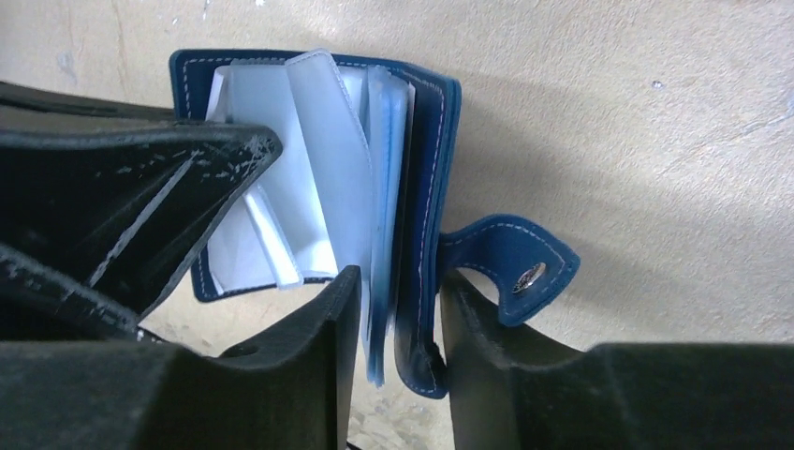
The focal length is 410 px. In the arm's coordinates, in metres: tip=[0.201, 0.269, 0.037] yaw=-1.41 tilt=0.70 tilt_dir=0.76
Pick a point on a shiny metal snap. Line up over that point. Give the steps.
Shiny metal snap: pixel (527, 278)
Spot straight below the gripper: (400, 273)
Gap right in the image ≈ 0.048 m
Gap up in the image ≈ 0.019 m
Image right, in the arm's axes = (cos(yaw), sin(yaw)) = (cos(-1.41), sin(-1.41)) = (0.160, -0.987)
Image up, in the arm's axes = (-sin(yaw), cos(yaw)) = (0.987, 0.160)
Move = gap right × image right + gap up × image up = 0.048 × (0.160, -0.987) + 0.019 × (0.987, 0.160) = (0.026, -0.044) m
Goal = tip + move = (0.201, 0.269) + (0.026, -0.044) = (0.227, 0.225) m
Length of the move = √(0.026² + (-0.044)²) = 0.051 m
Lined up before the move (within 0.02 m)? 0.051 ≥ 0.02, so no
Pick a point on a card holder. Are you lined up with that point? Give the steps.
Card holder: pixel (503, 246)
Spot straight below the gripper: (400, 273)
Gap right in the image ≈ 0.039 m
Gap up in the image ≈ 0.022 m
Image right, in the arm's axes = (cos(yaw), sin(yaw)) = (cos(-1.41), sin(-1.41)) = (0.160, -0.987)
Image up, in the arm's axes = (-sin(yaw), cos(yaw)) = (0.987, 0.160)
Move = gap right × image right + gap up × image up = 0.039 × (0.160, -0.987) + 0.022 × (0.987, 0.160) = (0.028, -0.035) m
Goal = tip + move = (0.201, 0.269) + (0.028, -0.035) = (0.229, 0.234) m
Length of the move = √(0.028² + (-0.035)²) = 0.045 m
Lined up (within 0.02 m)? 0.045 ≥ 0.02, so no
